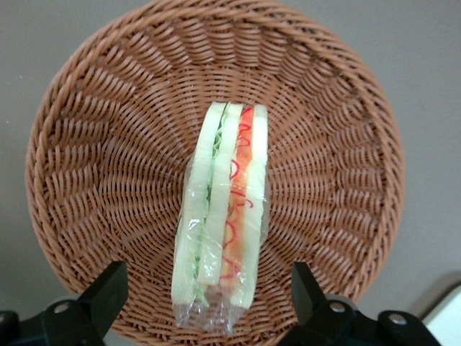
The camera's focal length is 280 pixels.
Input: Need the vertical delta between the gripper's pointing axis and the wicker basket seen at (87, 166) in end-effector coordinates. Report lengths in mm. Number only. Use signs: + is up.
Output: +47
Input: Side offset from my fingertips to the wicker basket seen at (87, 166) in mm? Number only. Positive means left.
Output: +116
Input: For this image, determine the depth of the wrapped sandwich seen at (221, 216). Report lengths in mm. Number only.
Output: 162
Input: What translation, sideways and vertical only, points the jaws at the wrapped sandwich seen at (221, 216) in mm? Number only. Count left and up as positive.
Output: [-6, +29]
